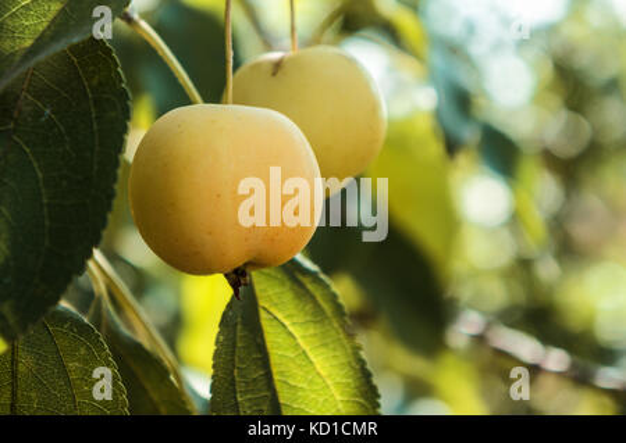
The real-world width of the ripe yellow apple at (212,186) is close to 3.6 centimeters.
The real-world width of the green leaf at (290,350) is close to 3.8 centimeters.
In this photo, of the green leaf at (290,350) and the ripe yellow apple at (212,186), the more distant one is the green leaf.
